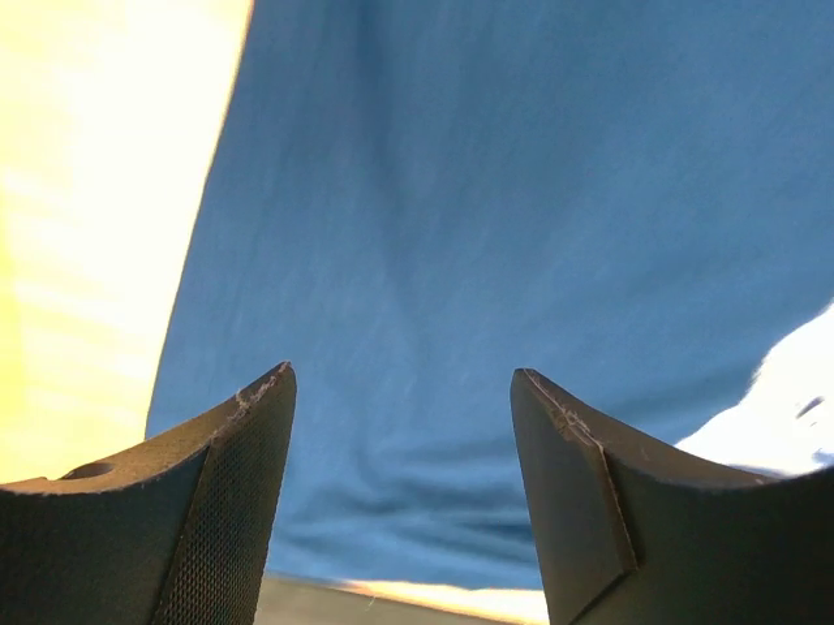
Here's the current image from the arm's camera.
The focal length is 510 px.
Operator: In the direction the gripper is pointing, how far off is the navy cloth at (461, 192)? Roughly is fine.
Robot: 0.09 m.
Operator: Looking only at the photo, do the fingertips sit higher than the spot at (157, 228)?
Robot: No.
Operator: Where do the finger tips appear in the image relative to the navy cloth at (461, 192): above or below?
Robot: Below.
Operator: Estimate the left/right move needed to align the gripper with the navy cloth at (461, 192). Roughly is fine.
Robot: Right 0.02 m.
